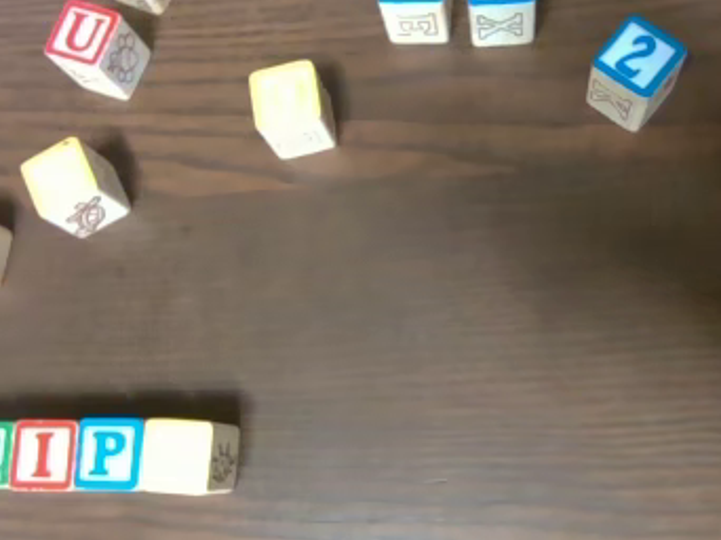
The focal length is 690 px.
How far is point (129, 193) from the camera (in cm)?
33.9
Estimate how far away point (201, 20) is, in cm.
35.0
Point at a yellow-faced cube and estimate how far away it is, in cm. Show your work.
Position in the image: (289, 100)
Opposite edges: (281, 67), (303, 155)
Size in pixels = √((303 - 281)² + (155 - 67)²) = 91 px
True size ≈ 3.9 cm
Depth = focal length × true size / size in pixels = 690 × 3.9 / 91 = 29.6 cm
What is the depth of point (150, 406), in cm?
32.1
